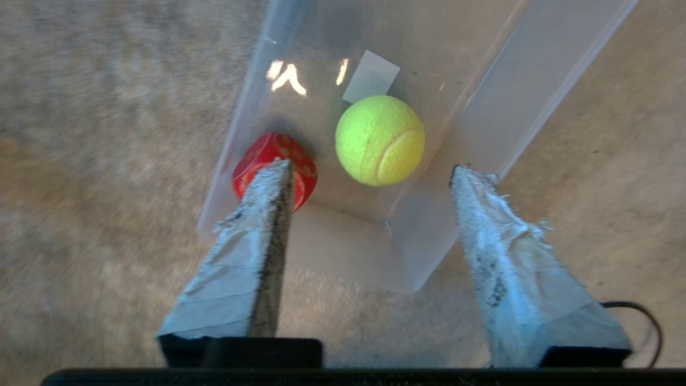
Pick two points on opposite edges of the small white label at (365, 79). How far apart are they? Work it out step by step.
True size ≈ 3.1 cm
Endpoints: (353, 73), (388, 92)
Apparent size = √((388 − 353)² + (92 − 73)²) = 40 px
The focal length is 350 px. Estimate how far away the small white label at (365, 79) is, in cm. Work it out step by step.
Depth = focal length × true size ÷ apparent size = 350 × 3.1 ÷ 40 = 27.1 cm
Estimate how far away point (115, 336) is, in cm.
38.3
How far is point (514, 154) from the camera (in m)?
0.231
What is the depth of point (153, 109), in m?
0.262
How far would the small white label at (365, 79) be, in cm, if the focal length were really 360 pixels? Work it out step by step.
Depth = focal length × true size ÷ apparent size = 360 × 3.1 ÷ 40 = 27.9 cm
